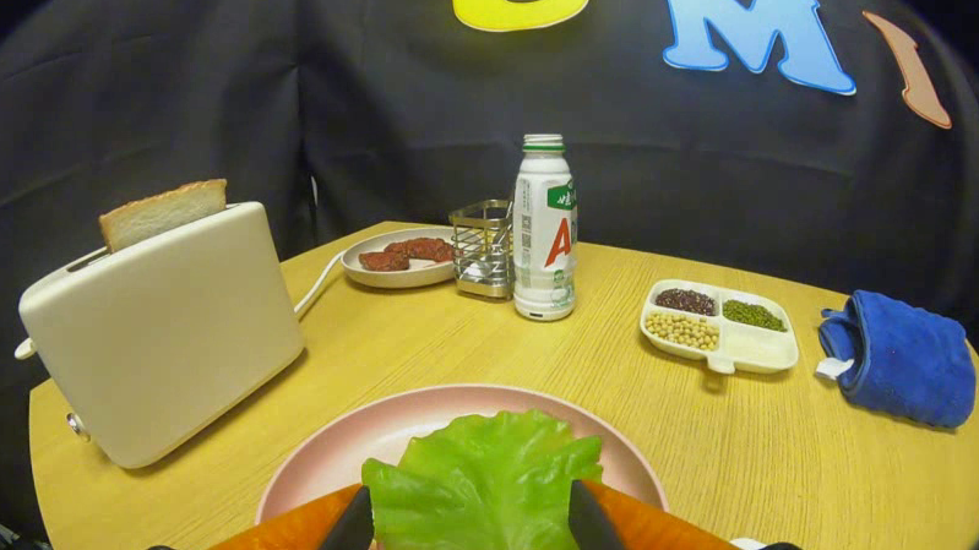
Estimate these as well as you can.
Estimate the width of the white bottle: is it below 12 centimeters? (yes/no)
yes

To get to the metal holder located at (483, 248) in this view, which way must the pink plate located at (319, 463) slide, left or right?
right

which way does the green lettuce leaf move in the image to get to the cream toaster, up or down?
up

